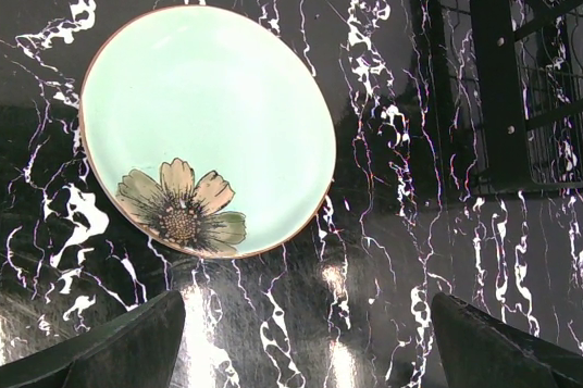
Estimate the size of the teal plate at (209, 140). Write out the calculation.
Actual size: about 19.5 cm
Edges: (112, 36), (302, 227)
Size in the image = sqrt((302 - 112)^2 + (227 - 36)^2) = 269 px
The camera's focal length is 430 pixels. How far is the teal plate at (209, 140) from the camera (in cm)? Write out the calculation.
Distance from the camera = focal length * actual size / size in the image = 430 * 19.5 / 269 = 31.2 cm
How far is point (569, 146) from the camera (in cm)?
59.1
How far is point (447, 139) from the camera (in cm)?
47.6
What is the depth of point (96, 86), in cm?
28.8
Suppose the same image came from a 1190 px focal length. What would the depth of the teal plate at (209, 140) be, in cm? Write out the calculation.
Distance from the camera = focal length * actual size / size in the image = 1190 * 19.5 / 269 = 86.3 cm
